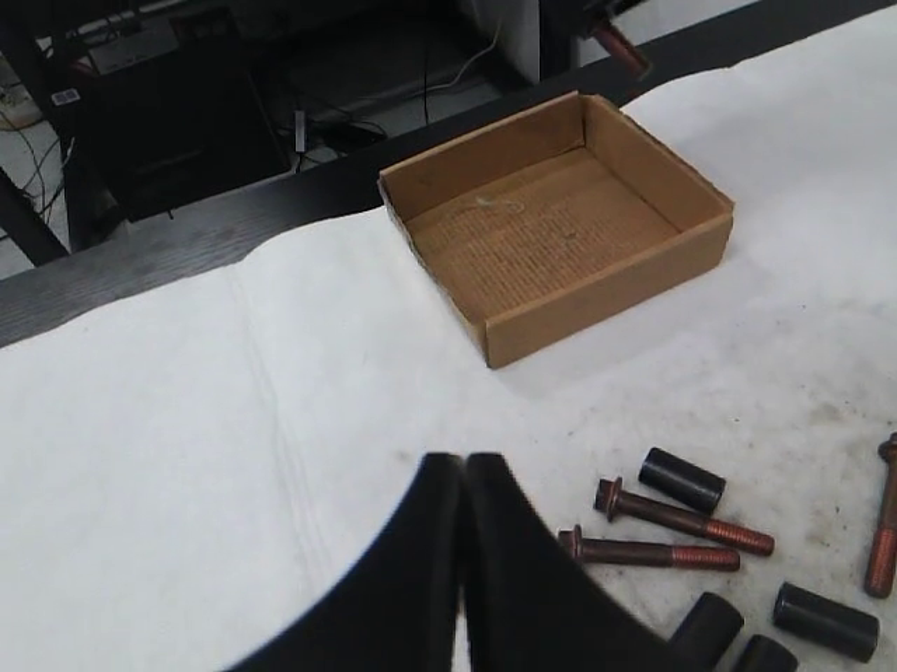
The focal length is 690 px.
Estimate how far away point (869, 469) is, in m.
0.312
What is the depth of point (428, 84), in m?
1.779
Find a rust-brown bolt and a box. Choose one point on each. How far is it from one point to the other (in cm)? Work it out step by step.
Rust-brown bolt: pixel (611, 500), depth ≈ 30.4 cm
Box: pixel (552, 217), depth ≈ 44.9 cm
Difference across the image ≈ 14.3 cm
Depth difference = 44.9 − 30.4 = 14.5 cm
Straight-line distance = √(difference across the image² + depth difference²) = √(14.3² + 14.5²) = 20.4 cm
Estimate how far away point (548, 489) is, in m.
0.327
